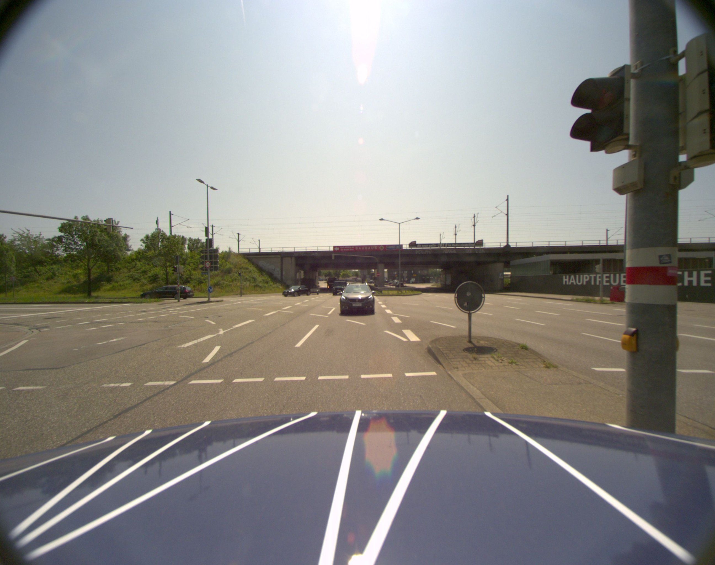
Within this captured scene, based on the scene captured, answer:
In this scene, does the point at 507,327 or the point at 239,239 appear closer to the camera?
the point at 507,327

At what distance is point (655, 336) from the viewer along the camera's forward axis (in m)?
7.66

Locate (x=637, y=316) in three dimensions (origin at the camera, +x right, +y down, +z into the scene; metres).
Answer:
(2.25, 0.25, 2.03)

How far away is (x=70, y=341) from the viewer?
838cm

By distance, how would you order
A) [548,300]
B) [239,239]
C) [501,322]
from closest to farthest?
[501,322]
[548,300]
[239,239]

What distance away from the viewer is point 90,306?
20.3 m

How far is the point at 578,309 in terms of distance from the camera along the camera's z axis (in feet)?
52.6

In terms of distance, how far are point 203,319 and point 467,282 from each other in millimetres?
50736

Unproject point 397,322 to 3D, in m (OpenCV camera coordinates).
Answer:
(1.55, 1.49, 10.24)

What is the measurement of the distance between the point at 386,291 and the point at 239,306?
20143 millimetres

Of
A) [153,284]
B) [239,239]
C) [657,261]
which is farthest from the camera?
[239,239]

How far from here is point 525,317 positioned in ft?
37.7

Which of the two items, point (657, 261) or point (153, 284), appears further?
point (153, 284)

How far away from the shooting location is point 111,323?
11.9 metres

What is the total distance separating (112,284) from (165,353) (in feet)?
156

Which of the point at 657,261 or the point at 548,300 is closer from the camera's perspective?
the point at 548,300

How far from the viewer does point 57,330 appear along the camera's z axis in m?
10.8

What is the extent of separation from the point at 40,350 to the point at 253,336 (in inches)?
231

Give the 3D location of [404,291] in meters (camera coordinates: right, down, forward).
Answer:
(6.23, 0.81, 34.49)

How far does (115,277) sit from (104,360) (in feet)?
161

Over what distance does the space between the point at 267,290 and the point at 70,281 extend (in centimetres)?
3378

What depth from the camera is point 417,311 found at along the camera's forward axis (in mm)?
13933

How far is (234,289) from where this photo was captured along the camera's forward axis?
1408 inches
